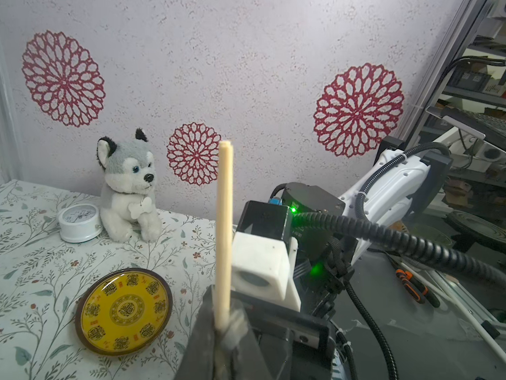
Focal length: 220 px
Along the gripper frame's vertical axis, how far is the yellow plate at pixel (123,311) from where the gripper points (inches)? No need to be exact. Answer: 11 in down
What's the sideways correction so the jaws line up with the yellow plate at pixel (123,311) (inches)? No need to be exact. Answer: 7 in to the left
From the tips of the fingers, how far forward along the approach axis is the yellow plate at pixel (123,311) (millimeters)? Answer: ~198 mm
